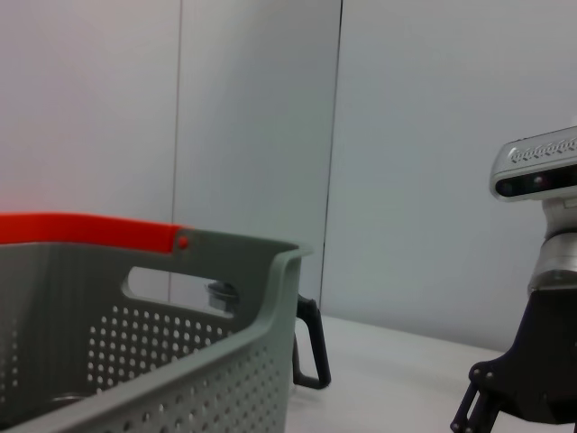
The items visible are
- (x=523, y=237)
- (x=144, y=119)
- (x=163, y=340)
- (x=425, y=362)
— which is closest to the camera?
(x=163, y=340)

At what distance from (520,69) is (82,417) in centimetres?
85.5

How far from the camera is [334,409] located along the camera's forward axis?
576 mm

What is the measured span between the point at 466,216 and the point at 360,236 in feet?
0.59

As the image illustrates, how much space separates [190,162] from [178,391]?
442 mm

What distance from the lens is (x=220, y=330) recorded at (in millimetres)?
420

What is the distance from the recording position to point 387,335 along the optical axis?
0.86 m

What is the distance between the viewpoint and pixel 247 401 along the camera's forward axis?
0.975ft

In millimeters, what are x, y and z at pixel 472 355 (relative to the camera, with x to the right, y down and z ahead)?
(271, 194, 789)

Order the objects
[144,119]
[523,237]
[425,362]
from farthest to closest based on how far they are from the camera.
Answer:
[523,237]
[425,362]
[144,119]

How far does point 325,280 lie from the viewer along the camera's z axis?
3.273ft

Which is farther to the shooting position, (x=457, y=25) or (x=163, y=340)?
(x=457, y=25)

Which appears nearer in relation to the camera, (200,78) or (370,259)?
(200,78)

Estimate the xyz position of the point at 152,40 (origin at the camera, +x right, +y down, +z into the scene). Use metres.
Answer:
(-0.136, -0.189, 0.581)

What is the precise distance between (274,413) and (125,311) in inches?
6.94

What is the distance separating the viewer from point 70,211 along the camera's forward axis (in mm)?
507

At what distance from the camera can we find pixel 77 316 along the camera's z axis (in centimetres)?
46.3

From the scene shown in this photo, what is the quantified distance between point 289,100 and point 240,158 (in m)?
0.16

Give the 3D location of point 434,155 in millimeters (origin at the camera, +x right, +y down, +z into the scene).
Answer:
(251, -107, 911)

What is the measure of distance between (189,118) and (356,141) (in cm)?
40.1

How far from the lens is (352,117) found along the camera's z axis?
966 millimetres

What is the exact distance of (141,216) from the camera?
58.6cm

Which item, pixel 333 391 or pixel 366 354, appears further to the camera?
pixel 366 354
